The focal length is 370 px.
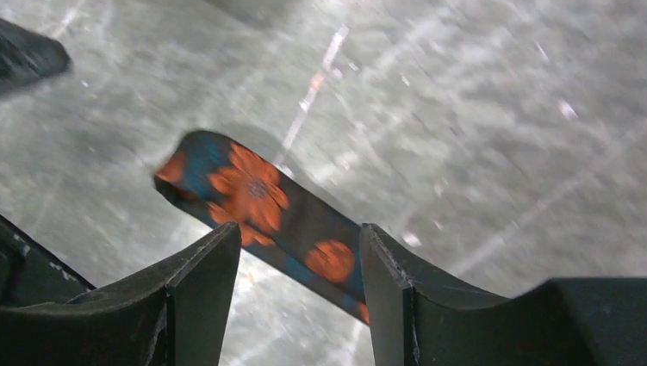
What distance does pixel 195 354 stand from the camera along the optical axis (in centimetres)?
9.2

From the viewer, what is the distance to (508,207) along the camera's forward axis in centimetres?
18.3

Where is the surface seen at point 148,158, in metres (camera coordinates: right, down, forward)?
(-0.112, -0.015, 0.234)

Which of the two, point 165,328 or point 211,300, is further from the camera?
point 211,300

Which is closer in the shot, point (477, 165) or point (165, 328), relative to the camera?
point (165, 328)

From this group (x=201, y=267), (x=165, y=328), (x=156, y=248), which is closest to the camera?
(x=165, y=328)

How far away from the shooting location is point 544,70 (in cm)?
17.9

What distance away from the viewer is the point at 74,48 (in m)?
0.249

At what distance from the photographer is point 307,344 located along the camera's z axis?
20.8 centimetres

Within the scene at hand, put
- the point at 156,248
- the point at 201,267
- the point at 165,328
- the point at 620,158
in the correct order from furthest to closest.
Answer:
1. the point at 156,248
2. the point at 620,158
3. the point at 201,267
4. the point at 165,328

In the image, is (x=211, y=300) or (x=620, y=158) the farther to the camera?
(x=620, y=158)

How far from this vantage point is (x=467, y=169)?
0.188m

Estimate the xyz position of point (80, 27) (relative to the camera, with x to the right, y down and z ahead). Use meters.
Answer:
(-0.165, -0.105, 0.248)

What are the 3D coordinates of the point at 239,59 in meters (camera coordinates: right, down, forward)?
(-0.049, -0.072, 0.218)

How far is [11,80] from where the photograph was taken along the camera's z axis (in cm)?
13.0

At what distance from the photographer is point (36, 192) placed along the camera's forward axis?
0.259 m

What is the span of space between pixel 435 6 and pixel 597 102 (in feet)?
0.290

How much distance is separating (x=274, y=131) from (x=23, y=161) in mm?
195

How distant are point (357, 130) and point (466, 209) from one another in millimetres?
69

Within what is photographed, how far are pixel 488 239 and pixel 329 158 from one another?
0.297 ft

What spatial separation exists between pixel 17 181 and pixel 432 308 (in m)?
0.315

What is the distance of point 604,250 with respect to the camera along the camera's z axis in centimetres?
17.3

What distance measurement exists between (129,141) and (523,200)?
0.760 ft
